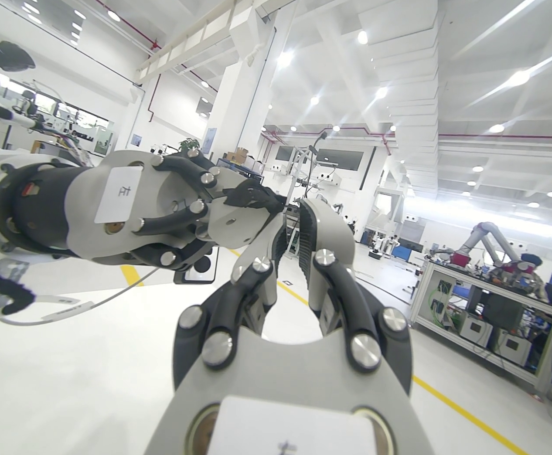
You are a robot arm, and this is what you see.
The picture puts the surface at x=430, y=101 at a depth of 4.07 m.
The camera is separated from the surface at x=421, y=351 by 2.03 m.
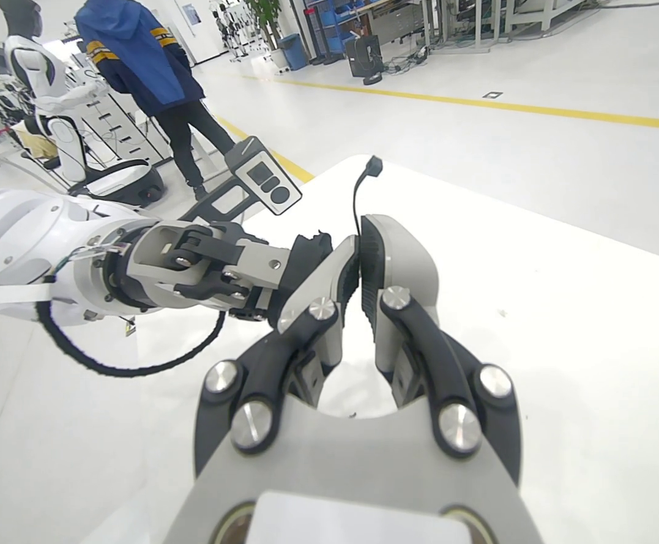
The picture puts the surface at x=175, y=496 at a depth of 0.34 m.
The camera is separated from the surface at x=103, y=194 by 2.50 m.
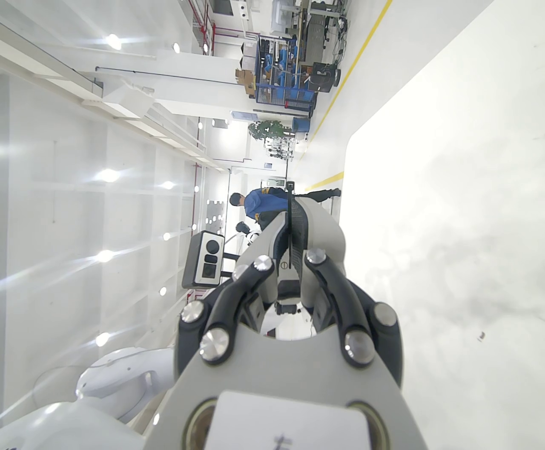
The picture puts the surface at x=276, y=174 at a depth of 7.64 m.
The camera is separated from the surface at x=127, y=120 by 4.48 m.
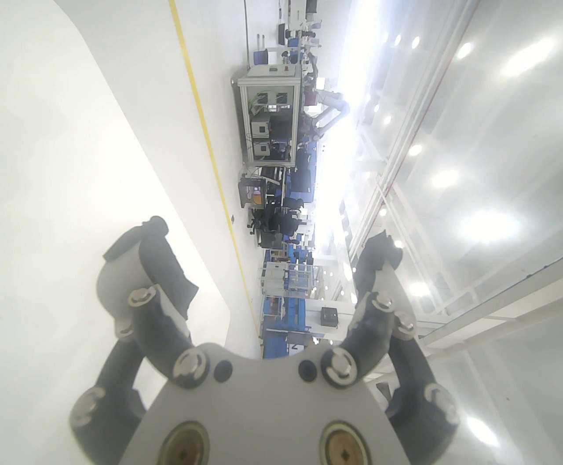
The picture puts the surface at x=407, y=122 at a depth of 5.37 m.
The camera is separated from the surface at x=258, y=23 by 3.64 m.
